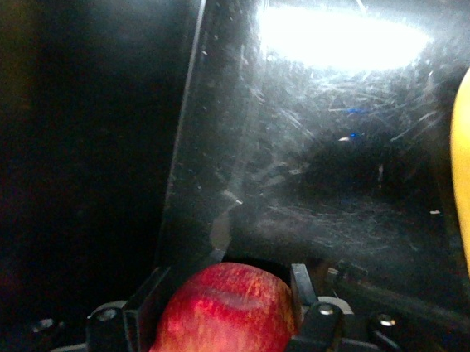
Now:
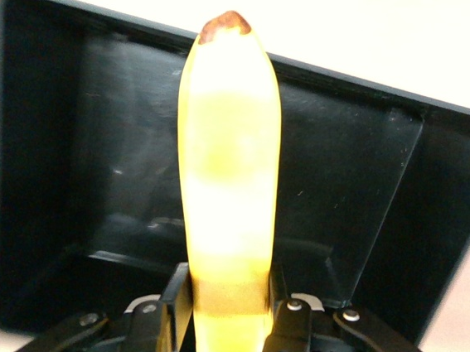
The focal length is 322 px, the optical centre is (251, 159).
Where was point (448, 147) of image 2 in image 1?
out of view
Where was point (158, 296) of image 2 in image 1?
on the gripper
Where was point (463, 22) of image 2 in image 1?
out of view
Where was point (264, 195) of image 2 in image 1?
moved
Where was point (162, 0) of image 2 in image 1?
out of view
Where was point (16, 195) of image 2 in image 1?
[15, 216]
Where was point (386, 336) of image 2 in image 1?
on the gripper
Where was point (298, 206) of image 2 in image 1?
out of view
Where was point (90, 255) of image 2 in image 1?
hidden
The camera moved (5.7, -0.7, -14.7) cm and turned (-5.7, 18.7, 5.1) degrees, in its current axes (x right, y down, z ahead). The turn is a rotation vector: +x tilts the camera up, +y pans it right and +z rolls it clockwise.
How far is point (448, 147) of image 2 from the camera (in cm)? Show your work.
Match in image 1: out of view, so can't triangulate
Depth ~ 26.6 cm
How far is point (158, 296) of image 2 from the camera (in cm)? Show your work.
Match in image 1: it moves with the camera, so can't triangulate
Depth ~ 12.9 cm
